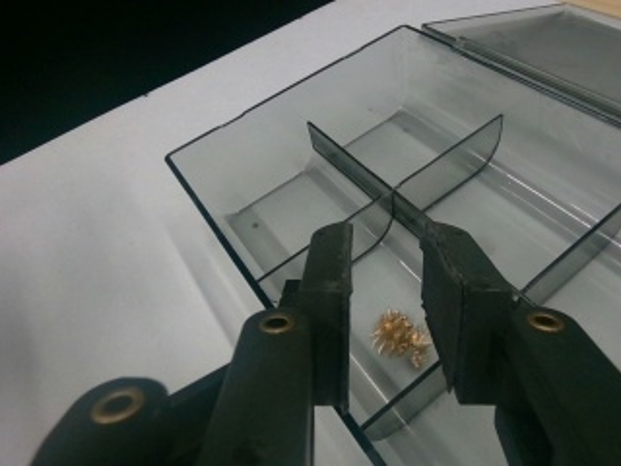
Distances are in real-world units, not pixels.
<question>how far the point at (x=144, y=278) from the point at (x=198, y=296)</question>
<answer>Approx. 3.1 cm.</answer>
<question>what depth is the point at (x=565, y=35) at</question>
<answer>Approx. 22.6 cm.</answer>
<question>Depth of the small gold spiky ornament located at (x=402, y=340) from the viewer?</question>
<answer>Approx. 14.1 cm.</answer>
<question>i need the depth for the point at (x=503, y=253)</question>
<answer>Approx. 15.1 cm.</answer>
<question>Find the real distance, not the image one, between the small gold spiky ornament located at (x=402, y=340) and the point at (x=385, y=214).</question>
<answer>Approx. 4.7 cm.</answer>
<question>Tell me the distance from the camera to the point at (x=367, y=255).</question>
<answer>Approx. 16.8 cm.</answer>
